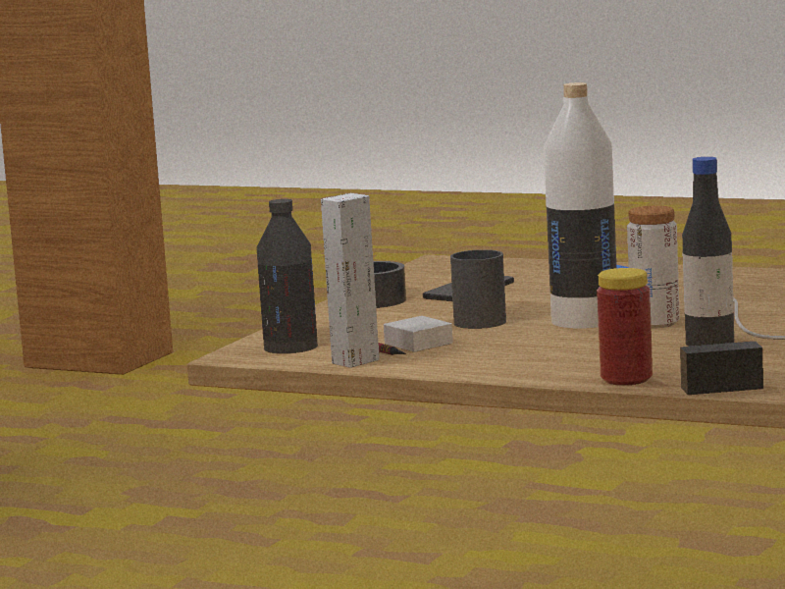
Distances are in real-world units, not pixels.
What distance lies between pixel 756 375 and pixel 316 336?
1.997ft

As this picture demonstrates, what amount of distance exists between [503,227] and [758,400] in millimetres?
4853

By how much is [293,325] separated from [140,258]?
2.91 meters

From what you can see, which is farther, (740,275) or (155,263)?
(155,263)

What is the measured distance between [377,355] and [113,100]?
2.91 m

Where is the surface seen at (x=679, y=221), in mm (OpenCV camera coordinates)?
(942, -240, 7206)

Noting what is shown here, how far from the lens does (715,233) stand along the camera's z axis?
2.66 m

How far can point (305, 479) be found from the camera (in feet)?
15.13

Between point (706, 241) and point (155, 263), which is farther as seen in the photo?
point (155, 263)

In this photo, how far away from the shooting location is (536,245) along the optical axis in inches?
273.35

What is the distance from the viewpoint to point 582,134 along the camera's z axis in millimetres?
2791

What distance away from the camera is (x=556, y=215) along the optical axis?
281.9 centimetres

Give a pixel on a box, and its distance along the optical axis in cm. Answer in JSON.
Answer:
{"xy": [349, 280], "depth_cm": 268.4}

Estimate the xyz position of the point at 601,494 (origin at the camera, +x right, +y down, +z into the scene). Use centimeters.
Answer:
(41.7, 40.0, 439.3)

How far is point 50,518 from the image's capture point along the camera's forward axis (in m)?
4.45

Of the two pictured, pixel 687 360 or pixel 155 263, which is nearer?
pixel 687 360

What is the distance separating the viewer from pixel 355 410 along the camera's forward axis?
5.13 m

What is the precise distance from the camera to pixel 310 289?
2.80m
